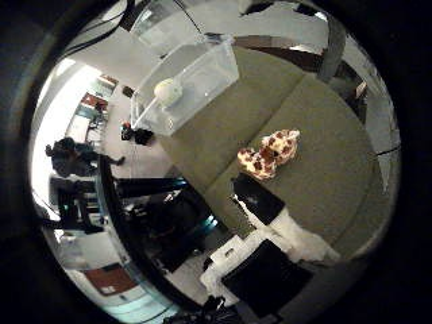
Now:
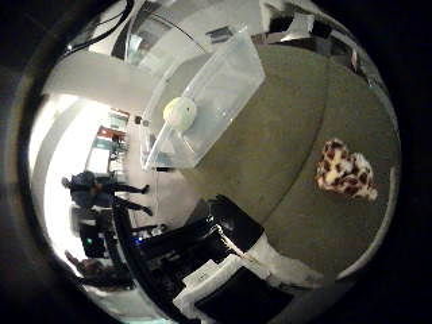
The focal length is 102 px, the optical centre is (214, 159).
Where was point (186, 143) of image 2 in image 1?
[168, 116]
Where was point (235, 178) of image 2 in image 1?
[199, 147]
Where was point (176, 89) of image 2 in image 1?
[170, 71]
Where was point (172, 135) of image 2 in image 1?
[157, 108]
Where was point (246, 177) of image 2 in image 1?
[207, 147]
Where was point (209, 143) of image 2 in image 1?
[186, 119]
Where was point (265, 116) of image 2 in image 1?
[230, 106]
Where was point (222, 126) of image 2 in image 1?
[197, 107]
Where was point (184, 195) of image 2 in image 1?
[158, 169]
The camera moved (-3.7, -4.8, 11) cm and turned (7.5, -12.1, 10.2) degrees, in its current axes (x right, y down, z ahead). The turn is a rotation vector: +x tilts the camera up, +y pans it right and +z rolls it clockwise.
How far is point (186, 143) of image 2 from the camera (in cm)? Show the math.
Same point in image 1: (168, 116)
Lens distortion: too large to triangulate
Depth by eye ≈ 27.0 cm
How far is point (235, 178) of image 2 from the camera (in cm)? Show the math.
Same point in image 1: (199, 147)
Lens distortion: small
With the camera's turn undone = (199, 147) rotated by (-7.5, 12.1, -10.2) degrees = (220, 161)
Disparity in y = 161 - 178 = -17 px
Pixels from centre = 161 - 159 = 2 px
Depth = (focal length * move down - pixels from centre * move ahead) / disparity = (102 * (-4.8) - 2 * 11) / (-17) = (-489.6 - 22) / (-17) = -511.6 / (-17) = 30.1 cm
